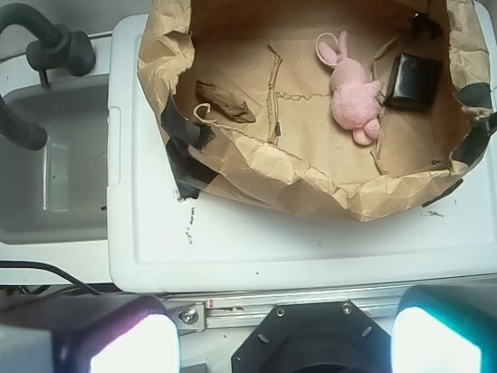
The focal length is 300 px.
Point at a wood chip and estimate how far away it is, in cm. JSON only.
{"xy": [227, 100], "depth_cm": 27.9}
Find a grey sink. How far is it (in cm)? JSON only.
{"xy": [46, 168], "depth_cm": 35.8}
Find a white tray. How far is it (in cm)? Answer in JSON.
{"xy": [318, 250], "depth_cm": 28.8}
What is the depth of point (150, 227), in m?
0.29
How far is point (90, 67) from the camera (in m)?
0.32
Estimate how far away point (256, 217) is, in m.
0.29
